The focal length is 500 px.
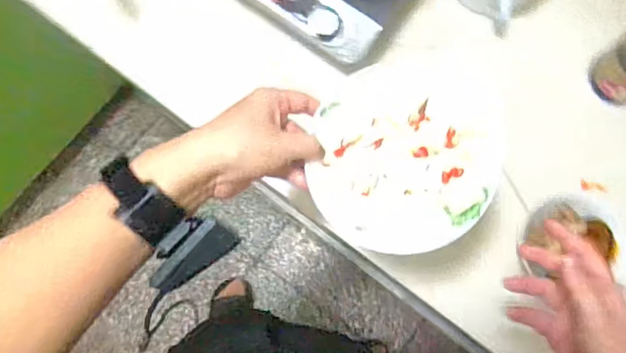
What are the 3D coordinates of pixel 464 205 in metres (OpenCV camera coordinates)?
(0.133, 0.025, 0.426)

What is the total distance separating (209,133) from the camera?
1.354ft

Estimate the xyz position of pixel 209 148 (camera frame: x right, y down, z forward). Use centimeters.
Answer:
(-7.8, -2.1, 40.6)

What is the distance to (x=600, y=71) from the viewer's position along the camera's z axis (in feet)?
2.264

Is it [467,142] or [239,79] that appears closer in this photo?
[467,142]

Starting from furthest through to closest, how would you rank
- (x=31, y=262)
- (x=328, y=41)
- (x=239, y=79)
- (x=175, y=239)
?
1. (x=239, y=79)
2. (x=328, y=41)
3. (x=175, y=239)
4. (x=31, y=262)

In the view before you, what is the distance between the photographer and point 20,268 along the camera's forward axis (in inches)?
14.27

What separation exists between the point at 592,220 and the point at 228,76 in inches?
23.20

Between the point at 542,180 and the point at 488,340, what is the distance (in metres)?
0.259

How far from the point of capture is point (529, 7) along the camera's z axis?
742 millimetres

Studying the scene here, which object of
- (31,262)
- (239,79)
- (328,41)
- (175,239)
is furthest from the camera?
(239,79)

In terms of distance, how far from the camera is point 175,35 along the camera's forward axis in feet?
2.726

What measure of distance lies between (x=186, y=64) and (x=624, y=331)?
721 mm

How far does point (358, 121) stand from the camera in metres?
0.461

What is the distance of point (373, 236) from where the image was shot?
44.4 cm

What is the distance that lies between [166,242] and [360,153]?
0.179 m

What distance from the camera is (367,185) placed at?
0.455 m

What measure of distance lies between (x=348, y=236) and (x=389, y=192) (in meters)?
0.054

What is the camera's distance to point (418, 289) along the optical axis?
31.02 inches

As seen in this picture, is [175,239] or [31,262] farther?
[175,239]

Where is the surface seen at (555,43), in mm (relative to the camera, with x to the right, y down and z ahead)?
(372, -205, 731)

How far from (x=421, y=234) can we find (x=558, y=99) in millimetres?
447
